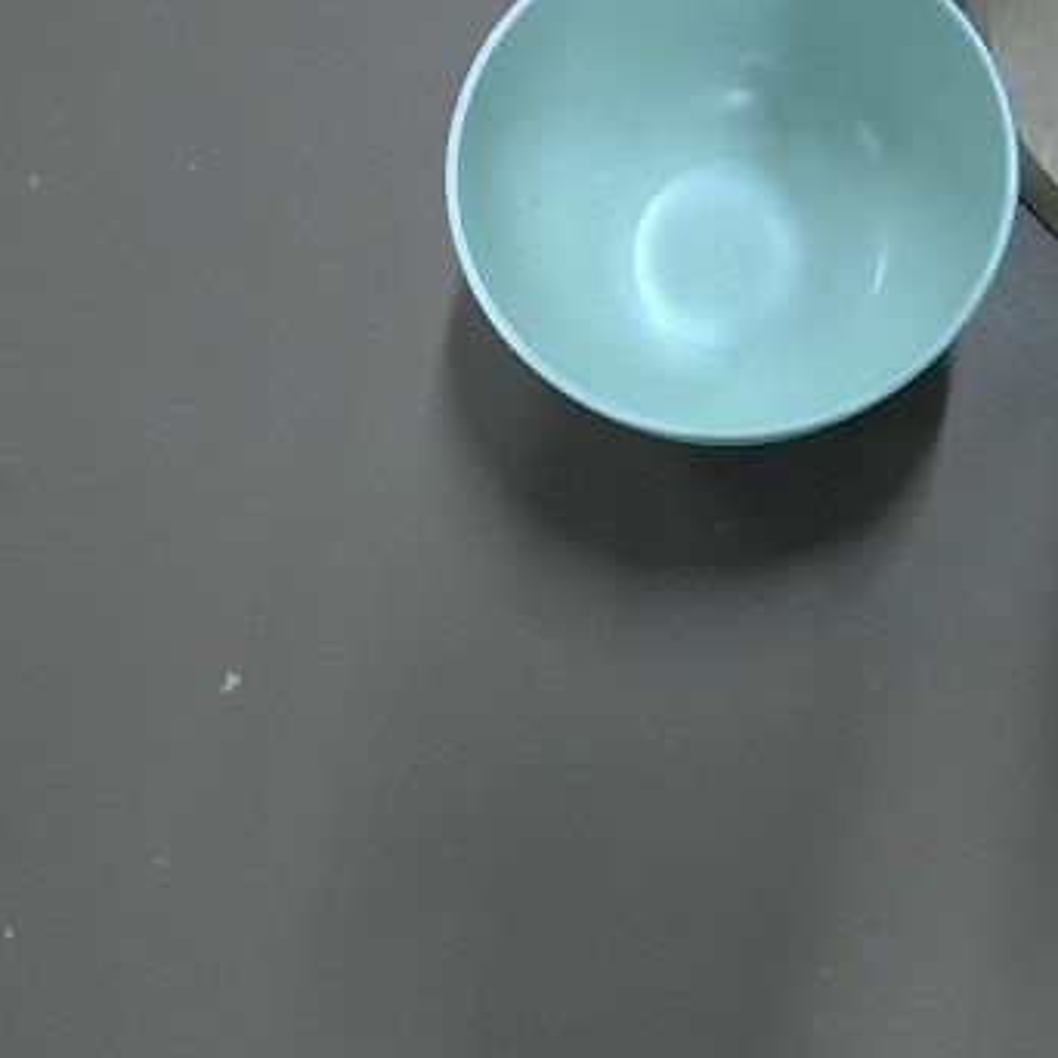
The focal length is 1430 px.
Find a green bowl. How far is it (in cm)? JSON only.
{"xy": [734, 153], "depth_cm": 38.2}
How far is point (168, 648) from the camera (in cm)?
37.7
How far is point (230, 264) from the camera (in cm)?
39.6
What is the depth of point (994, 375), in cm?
37.8
